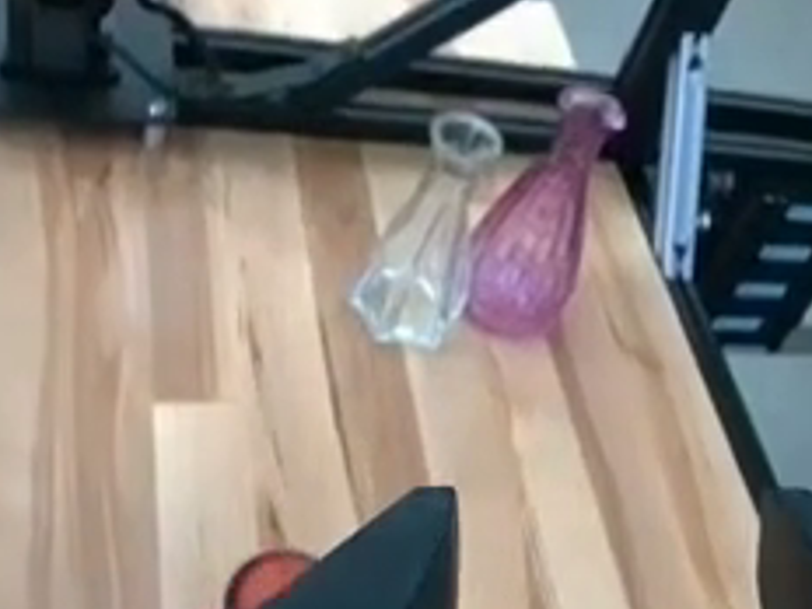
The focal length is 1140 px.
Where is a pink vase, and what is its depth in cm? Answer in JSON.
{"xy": [533, 222], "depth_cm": 62.0}
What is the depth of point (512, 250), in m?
0.629
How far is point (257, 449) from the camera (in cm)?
55.4
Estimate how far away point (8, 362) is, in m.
0.541
